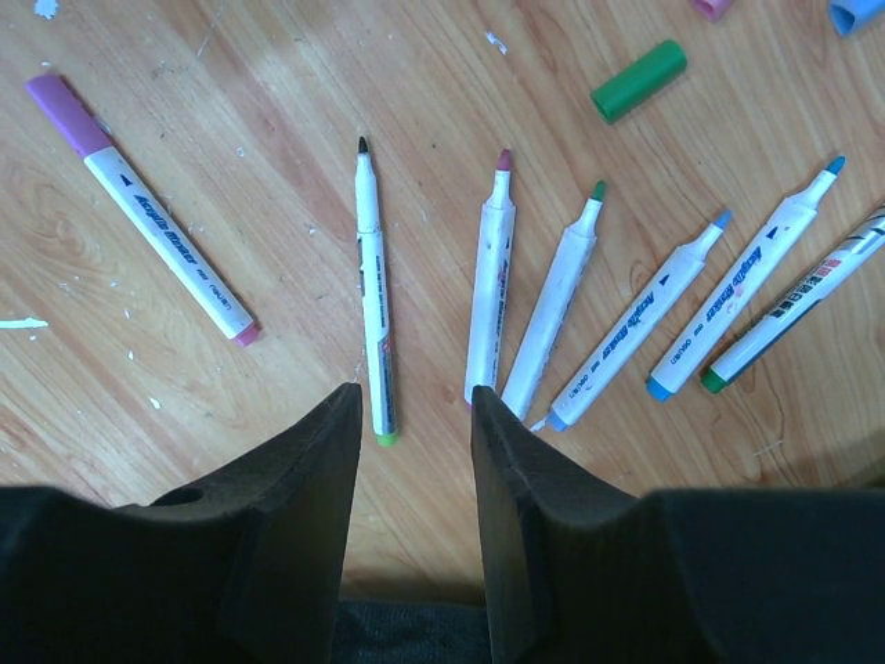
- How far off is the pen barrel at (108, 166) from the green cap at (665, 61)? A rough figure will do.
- 20 centimetres.
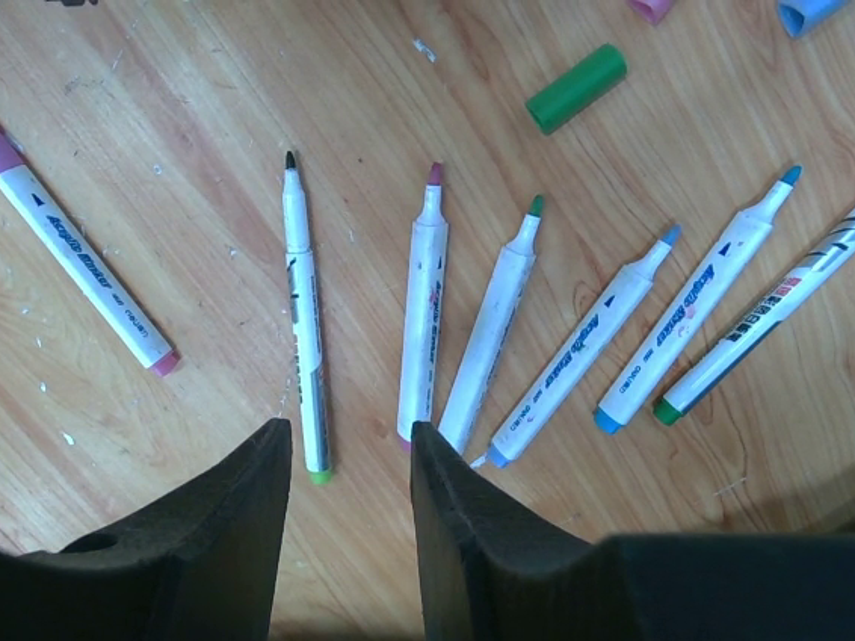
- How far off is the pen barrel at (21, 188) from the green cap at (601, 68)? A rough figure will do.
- 20 centimetres.
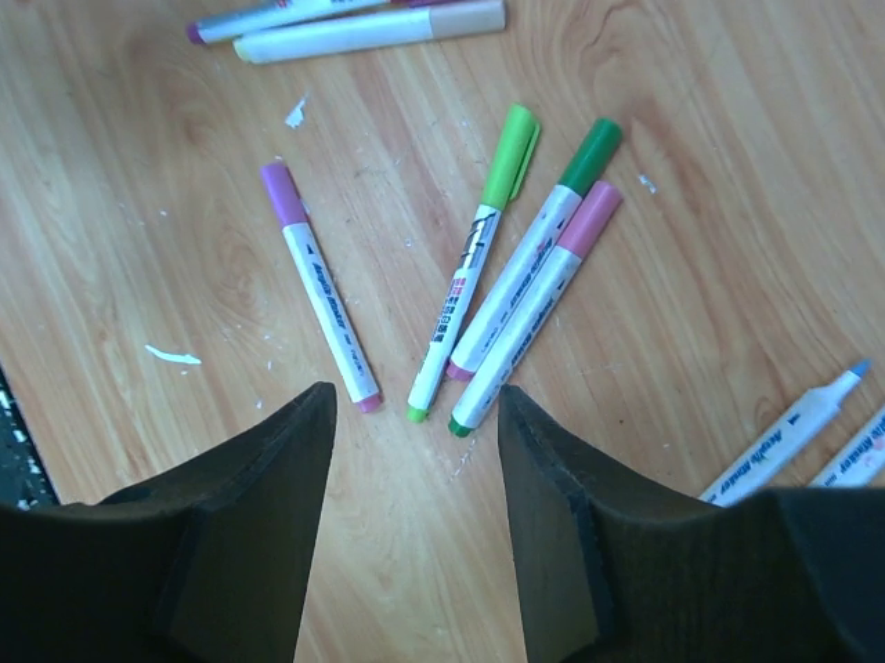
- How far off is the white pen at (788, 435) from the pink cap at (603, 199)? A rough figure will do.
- 12 centimetres.
